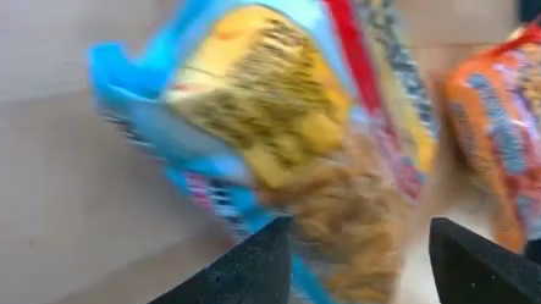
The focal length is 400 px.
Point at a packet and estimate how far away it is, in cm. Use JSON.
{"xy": [515, 144], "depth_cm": 25.3}
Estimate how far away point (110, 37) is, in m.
0.098
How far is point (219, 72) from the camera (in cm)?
7.7
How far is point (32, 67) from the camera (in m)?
0.085
